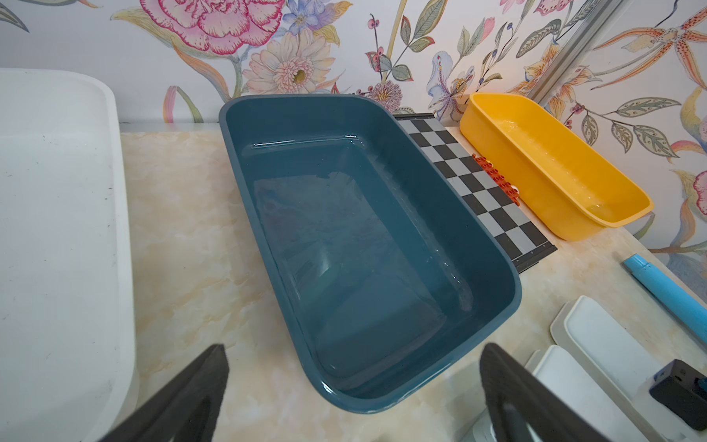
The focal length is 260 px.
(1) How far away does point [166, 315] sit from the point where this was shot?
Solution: Its depth is about 9.4 in.
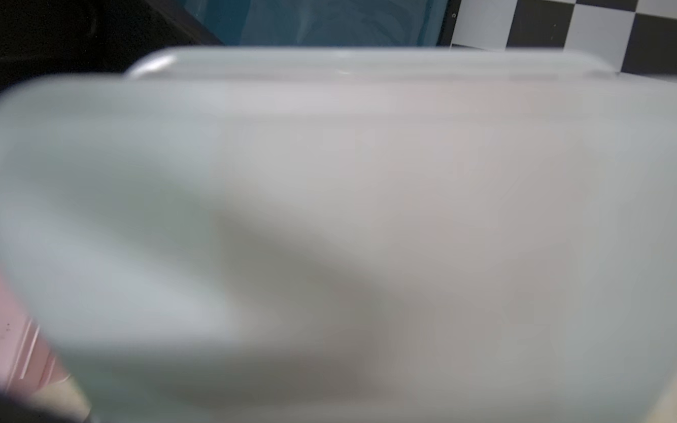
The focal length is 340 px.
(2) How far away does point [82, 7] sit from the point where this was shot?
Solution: Its depth is about 3.2 in.
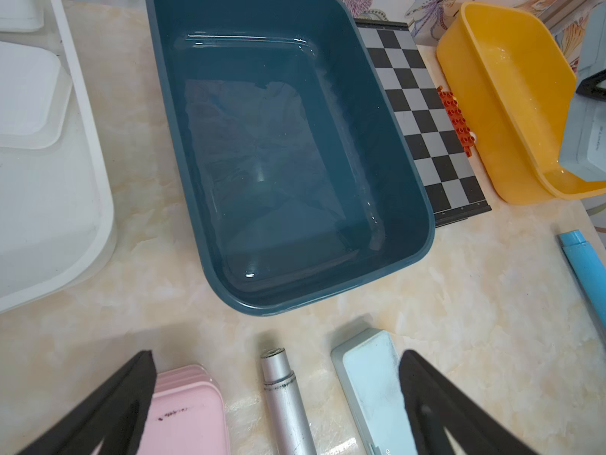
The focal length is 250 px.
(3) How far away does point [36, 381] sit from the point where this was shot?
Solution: Its depth is about 7.3 in.
